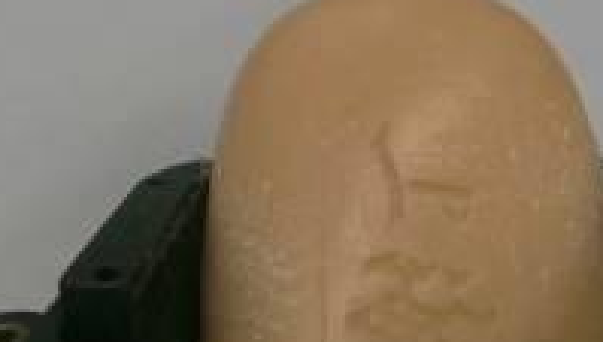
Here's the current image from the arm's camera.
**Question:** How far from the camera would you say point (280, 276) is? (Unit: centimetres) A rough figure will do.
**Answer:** ~8 centimetres

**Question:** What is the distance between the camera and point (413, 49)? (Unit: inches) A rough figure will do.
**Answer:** ~3 inches

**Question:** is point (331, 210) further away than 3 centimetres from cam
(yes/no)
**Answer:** yes

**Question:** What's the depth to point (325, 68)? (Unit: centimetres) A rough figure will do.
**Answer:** ~9 centimetres

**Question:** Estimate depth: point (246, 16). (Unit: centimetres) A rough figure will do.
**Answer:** ~21 centimetres

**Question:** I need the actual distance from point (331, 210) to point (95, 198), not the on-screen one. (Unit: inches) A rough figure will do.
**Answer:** ~5 inches

